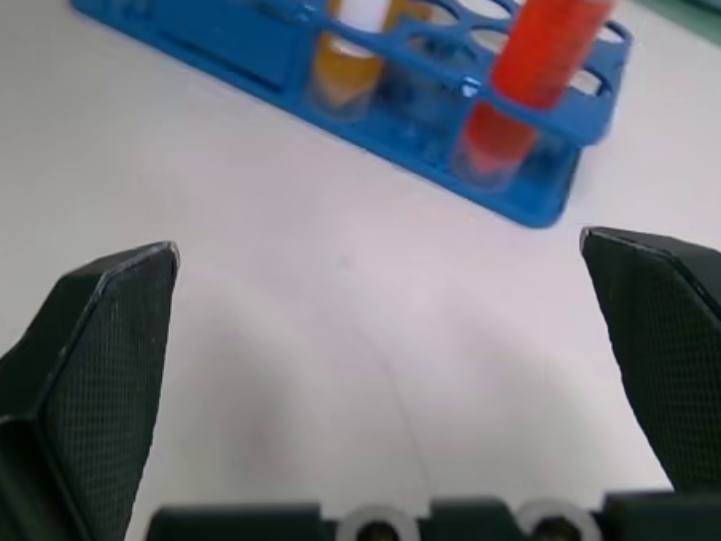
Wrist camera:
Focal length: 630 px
For the surface at (x=85, y=511) and the surface at (x=580, y=218), which is farther from the camera? Format: JSON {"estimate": "surface at (x=580, y=218)"}
Find the rack. Give the pixel, then the depth in inches. Format: JSON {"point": [206, 2], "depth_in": 10}
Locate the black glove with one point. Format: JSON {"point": null}
